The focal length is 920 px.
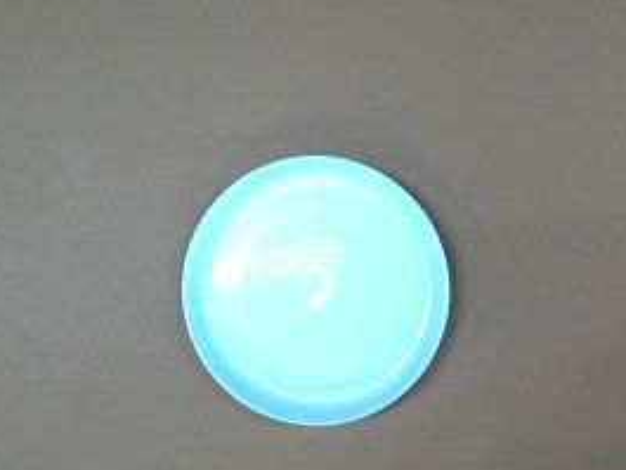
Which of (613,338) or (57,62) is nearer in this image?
(613,338)

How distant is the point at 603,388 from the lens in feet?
2.02

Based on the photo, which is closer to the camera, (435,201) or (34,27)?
(435,201)

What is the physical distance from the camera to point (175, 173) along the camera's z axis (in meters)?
0.68

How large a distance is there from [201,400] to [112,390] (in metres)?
0.07

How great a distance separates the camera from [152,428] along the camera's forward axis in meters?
0.67

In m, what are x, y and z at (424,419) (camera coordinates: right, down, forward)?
(0.078, 0.130, 0.635)

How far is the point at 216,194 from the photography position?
0.67 metres

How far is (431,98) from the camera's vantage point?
0.65 metres

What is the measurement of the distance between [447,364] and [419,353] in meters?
0.03

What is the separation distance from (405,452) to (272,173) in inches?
8.46

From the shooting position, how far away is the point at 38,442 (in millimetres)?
682

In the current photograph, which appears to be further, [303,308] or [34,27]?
[34,27]

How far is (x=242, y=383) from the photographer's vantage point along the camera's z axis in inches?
25.44

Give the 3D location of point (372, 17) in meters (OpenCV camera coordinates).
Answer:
(0.043, -0.150, 0.661)

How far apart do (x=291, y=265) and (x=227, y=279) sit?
46mm

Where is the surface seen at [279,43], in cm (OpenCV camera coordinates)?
(-2.1, -13.2, 67.0)

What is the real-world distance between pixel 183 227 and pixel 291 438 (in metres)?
0.17

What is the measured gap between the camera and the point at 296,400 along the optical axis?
642 millimetres

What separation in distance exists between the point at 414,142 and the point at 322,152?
65 mm

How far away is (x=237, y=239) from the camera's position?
2.153 feet
